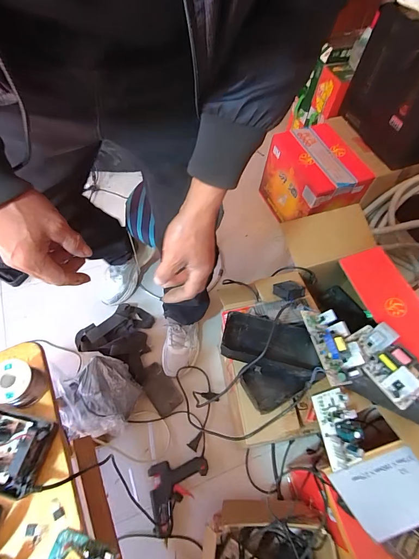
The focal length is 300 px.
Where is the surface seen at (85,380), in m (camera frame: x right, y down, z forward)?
(-0.345, 0.278, 0.843)

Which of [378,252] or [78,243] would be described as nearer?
[78,243]

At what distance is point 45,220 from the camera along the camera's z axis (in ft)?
1.106

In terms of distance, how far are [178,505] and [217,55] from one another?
0.934 metres

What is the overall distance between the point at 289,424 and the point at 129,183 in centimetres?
110.8

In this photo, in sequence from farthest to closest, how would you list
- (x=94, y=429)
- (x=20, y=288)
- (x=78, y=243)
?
(x=20, y=288) > (x=94, y=429) > (x=78, y=243)

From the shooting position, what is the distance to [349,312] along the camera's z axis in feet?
3.376

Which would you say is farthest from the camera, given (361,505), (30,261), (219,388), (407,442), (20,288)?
(20,288)

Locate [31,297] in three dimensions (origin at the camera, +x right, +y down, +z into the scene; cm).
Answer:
(-61.7, 6.3, 105.3)

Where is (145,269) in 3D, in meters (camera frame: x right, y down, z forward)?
(-0.243, -0.036, 1.148)

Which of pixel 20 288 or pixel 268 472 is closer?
pixel 268 472

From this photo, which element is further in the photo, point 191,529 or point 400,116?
point 400,116

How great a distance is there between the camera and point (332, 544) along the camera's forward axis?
0.621 metres

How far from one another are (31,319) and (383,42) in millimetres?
1440

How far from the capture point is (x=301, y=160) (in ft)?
3.499

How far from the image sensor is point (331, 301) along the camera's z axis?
3.525 ft

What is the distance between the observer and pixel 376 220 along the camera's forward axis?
1160mm

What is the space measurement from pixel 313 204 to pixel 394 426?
69.3cm

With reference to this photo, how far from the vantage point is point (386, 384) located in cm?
60.6

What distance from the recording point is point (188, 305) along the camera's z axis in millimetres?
885

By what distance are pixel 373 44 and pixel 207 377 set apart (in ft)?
3.969

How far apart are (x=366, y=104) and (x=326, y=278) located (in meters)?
0.641

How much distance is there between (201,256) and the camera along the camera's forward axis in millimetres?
400
